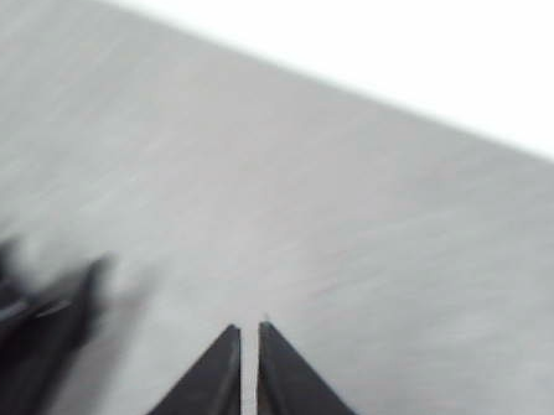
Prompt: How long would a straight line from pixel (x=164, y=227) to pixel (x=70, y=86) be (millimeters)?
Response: The Euclidean distance from pixel (x=164, y=227) to pixel (x=70, y=86) measures 184 millimetres.

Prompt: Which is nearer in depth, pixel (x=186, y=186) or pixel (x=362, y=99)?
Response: In this photo, of pixel (x=186, y=186) and pixel (x=362, y=99), the one closer to the camera is pixel (x=186, y=186).

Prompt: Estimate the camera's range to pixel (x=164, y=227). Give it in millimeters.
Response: Relative to the camera, pixel (x=164, y=227) sits at a depth of 437 millimetres.

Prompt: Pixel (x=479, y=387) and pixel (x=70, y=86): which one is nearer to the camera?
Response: Of pixel (x=70, y=86) and pixel (x=479, y=387), the one nearer the lens is pixel (x=479, y=387).

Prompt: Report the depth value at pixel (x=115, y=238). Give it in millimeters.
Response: Pixel (x=115, y=238) lies at roughly 416 millimetres from the camera.

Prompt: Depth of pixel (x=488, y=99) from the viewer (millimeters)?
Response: Relative to the camera, pixel (x=488, y=99) sits at a depth of 622 millimetres.

